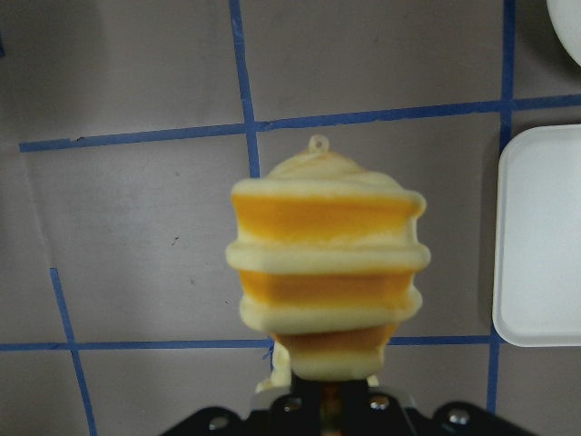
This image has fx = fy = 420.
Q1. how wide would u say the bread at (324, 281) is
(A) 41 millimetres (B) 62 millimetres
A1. (B) 62 millimetres

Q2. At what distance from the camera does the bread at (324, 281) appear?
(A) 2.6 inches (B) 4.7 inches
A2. (B) 4.7 inches

